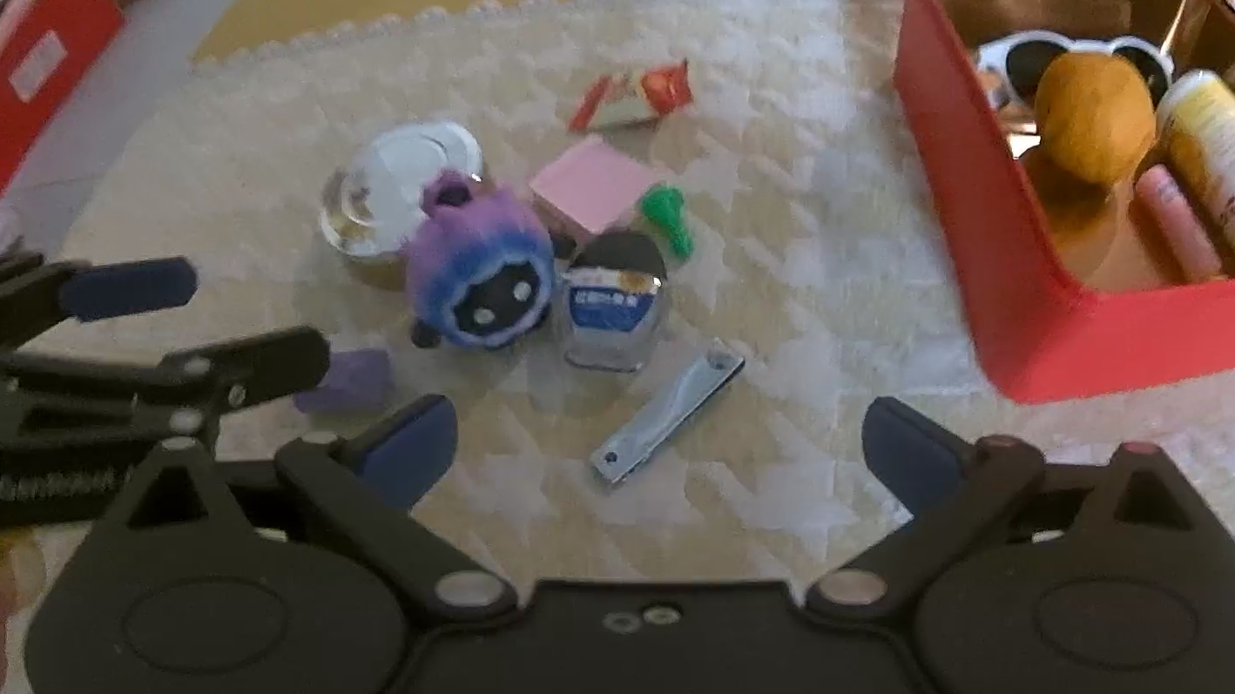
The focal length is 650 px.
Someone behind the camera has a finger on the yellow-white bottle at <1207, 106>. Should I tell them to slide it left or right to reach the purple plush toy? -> left
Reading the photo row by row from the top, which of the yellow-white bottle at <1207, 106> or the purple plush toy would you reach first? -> the yellow-white bottle
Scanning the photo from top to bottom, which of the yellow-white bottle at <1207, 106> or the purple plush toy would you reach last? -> the purple plush toy
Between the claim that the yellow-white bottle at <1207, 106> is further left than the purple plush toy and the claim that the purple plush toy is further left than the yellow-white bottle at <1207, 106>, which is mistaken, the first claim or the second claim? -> the first claim
